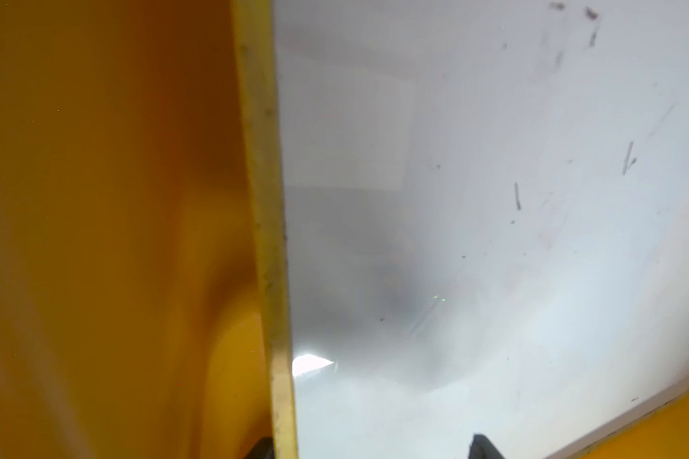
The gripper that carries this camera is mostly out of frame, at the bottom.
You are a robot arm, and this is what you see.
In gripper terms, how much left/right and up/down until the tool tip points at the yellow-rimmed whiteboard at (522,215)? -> 43mm right; 60mm up
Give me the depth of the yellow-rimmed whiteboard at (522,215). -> 94mm
